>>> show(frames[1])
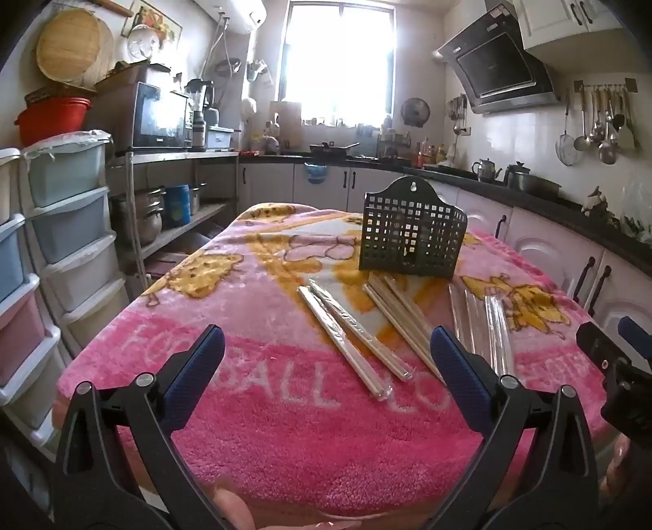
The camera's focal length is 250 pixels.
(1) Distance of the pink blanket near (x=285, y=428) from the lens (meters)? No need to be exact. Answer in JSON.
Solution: {"result_m": 0.15}
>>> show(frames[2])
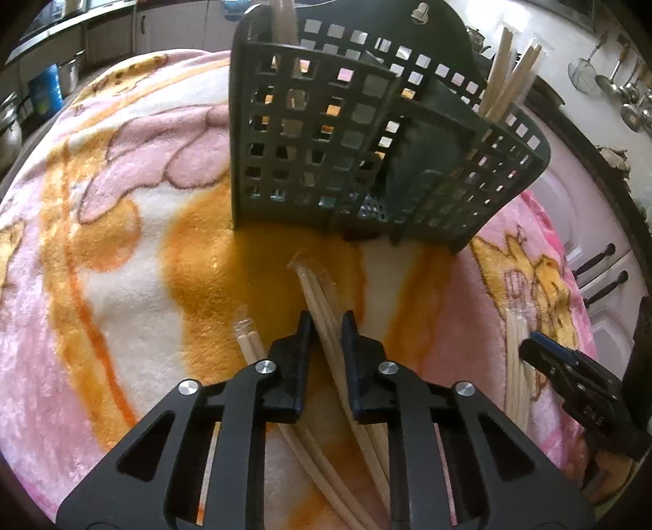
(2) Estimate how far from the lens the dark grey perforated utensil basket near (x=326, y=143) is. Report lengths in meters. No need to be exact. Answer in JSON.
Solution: {"result_m": 0.11}
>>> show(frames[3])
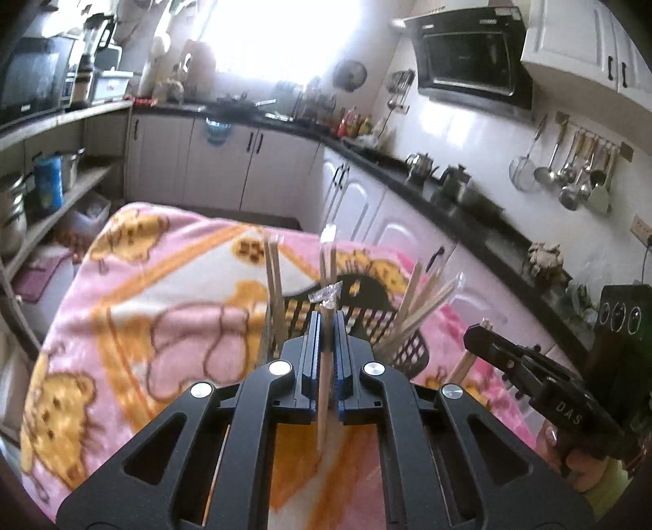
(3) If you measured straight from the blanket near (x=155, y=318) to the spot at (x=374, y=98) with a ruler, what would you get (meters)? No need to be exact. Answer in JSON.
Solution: {"result_m": 2.32}
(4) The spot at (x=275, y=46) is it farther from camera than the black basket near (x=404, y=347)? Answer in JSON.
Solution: {"result": true}
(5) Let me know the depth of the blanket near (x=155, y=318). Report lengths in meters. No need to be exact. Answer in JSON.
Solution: {"result_m": 0.28}
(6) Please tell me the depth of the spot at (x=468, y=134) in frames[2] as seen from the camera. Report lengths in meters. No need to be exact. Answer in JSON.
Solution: {"result_m": 0.10}
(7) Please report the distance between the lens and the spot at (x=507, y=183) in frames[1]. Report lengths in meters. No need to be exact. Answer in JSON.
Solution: {"result_m": 1.07}
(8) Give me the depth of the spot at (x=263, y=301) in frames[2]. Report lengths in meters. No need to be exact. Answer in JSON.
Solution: {"result_m": 0.13}
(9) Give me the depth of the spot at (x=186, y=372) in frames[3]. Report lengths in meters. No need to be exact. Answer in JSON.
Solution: {"result_m": 0.25}
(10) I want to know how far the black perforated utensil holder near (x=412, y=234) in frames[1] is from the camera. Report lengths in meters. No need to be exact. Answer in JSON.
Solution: {"result_m": 0.40}
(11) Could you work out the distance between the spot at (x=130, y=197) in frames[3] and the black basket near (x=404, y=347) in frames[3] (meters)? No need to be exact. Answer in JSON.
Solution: {"result_m": 1.77}
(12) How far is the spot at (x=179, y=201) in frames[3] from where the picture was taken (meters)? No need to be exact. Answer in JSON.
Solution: {"result_m": 1.43}
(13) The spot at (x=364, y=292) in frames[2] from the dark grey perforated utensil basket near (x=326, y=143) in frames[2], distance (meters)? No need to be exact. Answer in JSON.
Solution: {"result_m": 0.09}
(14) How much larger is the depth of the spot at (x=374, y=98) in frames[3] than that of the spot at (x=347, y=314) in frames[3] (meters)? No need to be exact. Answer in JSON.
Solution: {"result_m": 1.61}
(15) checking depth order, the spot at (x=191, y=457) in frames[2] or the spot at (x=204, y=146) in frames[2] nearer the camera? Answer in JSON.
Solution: {"result": "spot at (x=191, y=457) in frames[2]"}
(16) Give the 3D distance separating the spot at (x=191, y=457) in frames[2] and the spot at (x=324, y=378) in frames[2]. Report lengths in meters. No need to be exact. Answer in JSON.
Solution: {"result_m": 0.08}
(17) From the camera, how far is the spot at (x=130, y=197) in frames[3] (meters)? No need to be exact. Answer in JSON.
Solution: {"result_m": 1.26}
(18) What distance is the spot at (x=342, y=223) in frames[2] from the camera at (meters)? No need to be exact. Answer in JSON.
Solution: {"result_m": 0.16}
